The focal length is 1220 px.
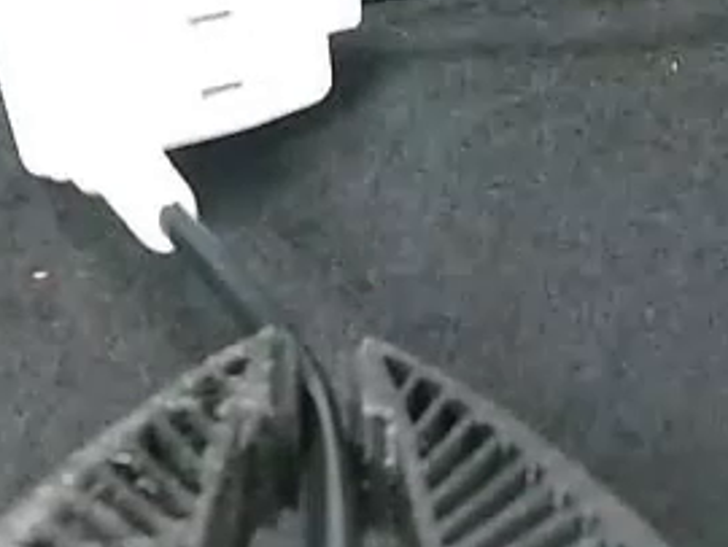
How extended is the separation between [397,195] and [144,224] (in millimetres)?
41

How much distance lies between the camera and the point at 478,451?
111 mm

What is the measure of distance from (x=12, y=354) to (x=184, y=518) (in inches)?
3.40

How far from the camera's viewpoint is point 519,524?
0.10m

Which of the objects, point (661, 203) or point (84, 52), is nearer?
point (84, 52)

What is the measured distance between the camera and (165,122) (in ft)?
0.57

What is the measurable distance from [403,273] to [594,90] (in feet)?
0.15

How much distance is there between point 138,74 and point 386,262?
47mm

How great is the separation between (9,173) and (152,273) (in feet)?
0.09

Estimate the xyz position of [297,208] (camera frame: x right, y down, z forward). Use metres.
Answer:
(-0.010, -0.010, 0.190)

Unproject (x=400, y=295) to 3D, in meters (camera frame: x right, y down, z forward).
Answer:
(0.006, 0.003, 0.185)

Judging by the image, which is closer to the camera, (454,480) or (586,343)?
(454,480)

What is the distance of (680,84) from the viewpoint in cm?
19.9

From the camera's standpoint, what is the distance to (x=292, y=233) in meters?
0.19

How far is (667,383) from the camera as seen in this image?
7.09 inches

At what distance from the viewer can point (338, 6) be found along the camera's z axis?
18.3 centimetres

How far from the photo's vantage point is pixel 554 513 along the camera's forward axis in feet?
0.34

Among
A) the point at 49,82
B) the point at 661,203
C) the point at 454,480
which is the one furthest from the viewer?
the point at 661,203

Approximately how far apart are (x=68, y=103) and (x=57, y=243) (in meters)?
0.03

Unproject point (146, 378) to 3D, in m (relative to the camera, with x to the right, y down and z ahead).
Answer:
(-0.031, 0.015, 0.180)

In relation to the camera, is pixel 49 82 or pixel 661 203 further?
pixel 661 203

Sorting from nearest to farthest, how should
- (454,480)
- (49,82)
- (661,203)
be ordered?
(454,480) < (49,82) < (661,203)

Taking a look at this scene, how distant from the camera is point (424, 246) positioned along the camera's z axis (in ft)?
0.62
